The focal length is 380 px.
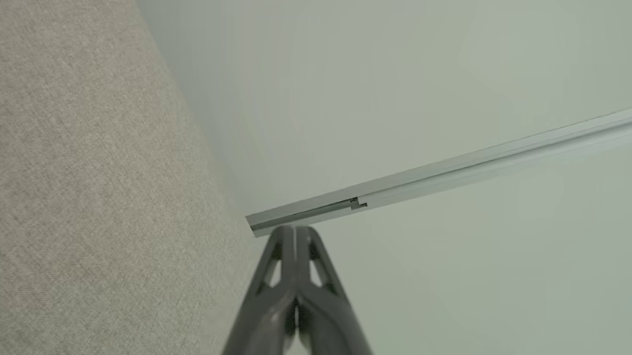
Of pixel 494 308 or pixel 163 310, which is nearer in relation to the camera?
pixel 163 310

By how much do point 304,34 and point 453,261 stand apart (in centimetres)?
50.9

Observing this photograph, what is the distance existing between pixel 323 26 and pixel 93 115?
1.385ft

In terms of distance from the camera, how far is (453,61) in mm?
576

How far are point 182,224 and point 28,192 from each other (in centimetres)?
12.2

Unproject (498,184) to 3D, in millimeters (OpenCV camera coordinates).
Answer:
(313, 12, 669)

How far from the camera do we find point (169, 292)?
0.239 m

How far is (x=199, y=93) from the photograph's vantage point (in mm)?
625

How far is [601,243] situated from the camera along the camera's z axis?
704 millimetres

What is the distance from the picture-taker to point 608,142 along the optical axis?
0.609 metres

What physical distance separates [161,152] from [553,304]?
2.741 ft

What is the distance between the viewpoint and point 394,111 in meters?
0.622

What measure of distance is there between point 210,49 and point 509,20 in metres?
0.441

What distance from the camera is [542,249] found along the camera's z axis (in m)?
0.721

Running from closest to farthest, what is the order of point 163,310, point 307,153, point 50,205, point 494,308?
point 50,205
point 163,310
point 307,153
point 494,308

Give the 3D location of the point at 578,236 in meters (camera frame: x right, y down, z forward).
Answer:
(0.475, 0.107, 0.699)

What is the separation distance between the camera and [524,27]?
0.547 m

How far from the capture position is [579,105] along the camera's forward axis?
59.2cm

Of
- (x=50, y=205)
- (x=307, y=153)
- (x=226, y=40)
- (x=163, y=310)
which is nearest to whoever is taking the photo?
(x=50, y=205)

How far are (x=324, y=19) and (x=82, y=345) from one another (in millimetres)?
516

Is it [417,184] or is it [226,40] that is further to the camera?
[417,184]

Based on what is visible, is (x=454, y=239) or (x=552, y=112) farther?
(x=454, y=239)

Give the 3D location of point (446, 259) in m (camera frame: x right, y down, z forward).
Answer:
(0.253, 0.160, 0.752)
